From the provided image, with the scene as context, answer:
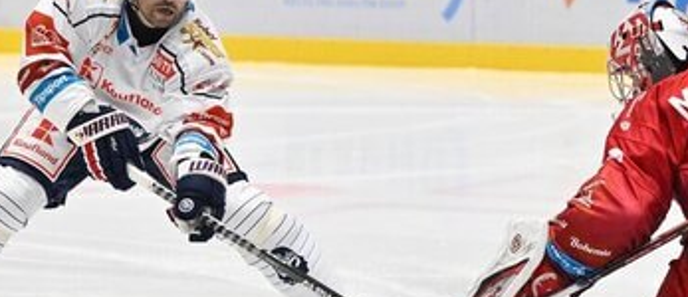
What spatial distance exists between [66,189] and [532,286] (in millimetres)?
2382

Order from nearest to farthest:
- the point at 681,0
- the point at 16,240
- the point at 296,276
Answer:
1. the point at 296,276
2. the point at 16,240
3. the point at 681,0

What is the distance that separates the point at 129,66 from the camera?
9668mm

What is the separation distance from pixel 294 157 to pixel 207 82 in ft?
21.7

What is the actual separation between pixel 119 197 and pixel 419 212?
109cm

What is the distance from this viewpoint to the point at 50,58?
30.6ft

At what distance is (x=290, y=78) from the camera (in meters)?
20.8

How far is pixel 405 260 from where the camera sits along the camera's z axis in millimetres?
12186

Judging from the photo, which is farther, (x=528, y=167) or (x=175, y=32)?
(x=528, y=167)

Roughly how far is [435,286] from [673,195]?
385 cm

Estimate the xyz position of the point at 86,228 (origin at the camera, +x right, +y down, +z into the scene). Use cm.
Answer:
(-73, 23, 1315)

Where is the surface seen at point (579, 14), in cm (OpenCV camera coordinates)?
(106, -60, 2089)

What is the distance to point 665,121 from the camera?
300 inches

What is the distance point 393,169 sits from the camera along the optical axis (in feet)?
51.2

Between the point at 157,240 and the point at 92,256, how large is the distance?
63cm

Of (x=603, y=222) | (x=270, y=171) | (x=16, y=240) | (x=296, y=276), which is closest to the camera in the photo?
(x=603, y=222)

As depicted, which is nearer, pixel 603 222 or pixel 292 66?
pixel 603 222

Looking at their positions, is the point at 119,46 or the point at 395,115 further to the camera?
the point at 395,115

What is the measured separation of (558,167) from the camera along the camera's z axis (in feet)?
51.6

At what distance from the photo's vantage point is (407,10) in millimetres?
21299

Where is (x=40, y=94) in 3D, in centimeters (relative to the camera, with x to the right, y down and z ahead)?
(-60, -11, 923)

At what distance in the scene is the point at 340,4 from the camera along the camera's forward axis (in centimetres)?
2143

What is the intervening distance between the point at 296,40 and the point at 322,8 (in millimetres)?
256
